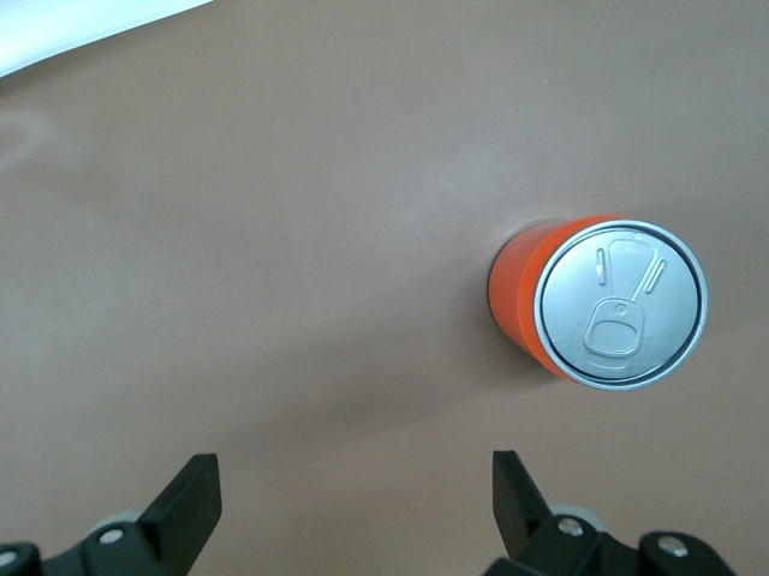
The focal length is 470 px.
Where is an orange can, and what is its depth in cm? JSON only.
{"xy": [598, 294], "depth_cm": 45.1}
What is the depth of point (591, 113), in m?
0.623
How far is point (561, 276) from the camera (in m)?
0.453
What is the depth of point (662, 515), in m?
0.670
